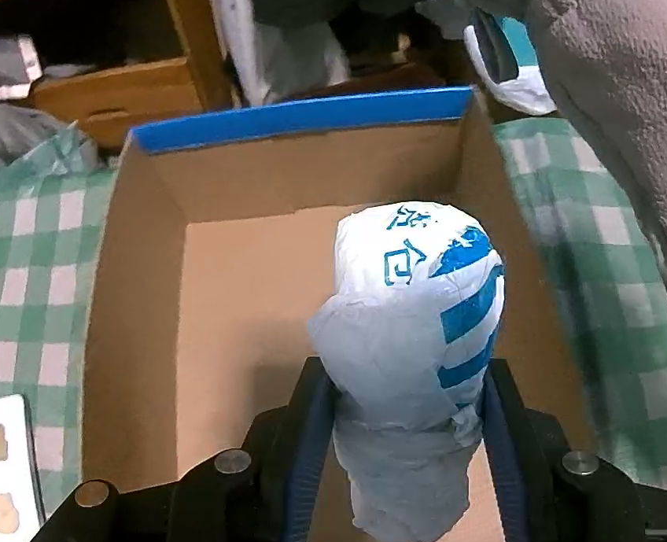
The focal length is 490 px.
Operator: What's the distance from my viewpoint to the spot at 303,220 (cm)? Round it.
Robot: 37 centimeters
Operator: What distance separates the spot at 593,91 from the camera (cm)? Round it.
Robot: 10 centimeters
Operator: Could you tell me how far apart the spot at 593,91 and the spot at 269,463 really are (cm)? Round it.
Robot: 11 centimeters
